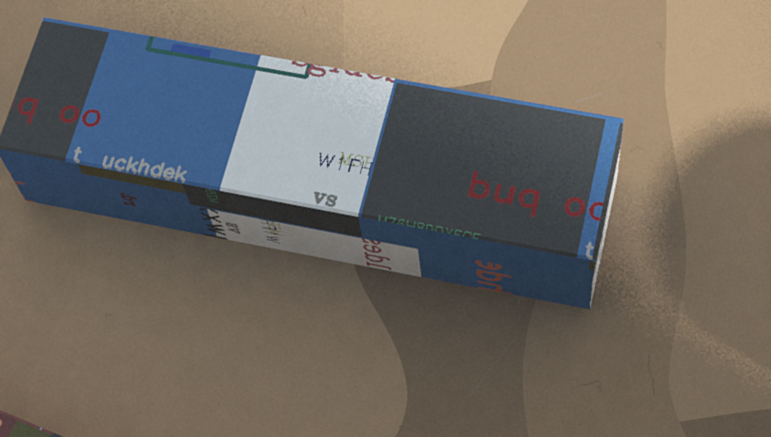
From the lens, the box located at (x=315, y=160) is about 0.52 metres away.
The picture puts the surface at (x=708, y=222) at a depth of 0.54 metres.
The surface at (x=722, y=16) has a depth from the camera of 0.57 metres.
The real-world distance between the surface at (x=708, y=222) and the box located at (x=315, y=160) is approximately 0.12 metres.
The camera is separated from the surface at (x=412, y=153) by 0.52 metres.
From the lens, the surface at (x=56, y=367) is about 0.54 metres away.
Looking through the camera, the surface at (x=187, y=62) is about 0.53 metres away.
Measured point to point, the surface at (x=235, y=388) and the surface at (x=722, y=16) are 0.20 metres apart.
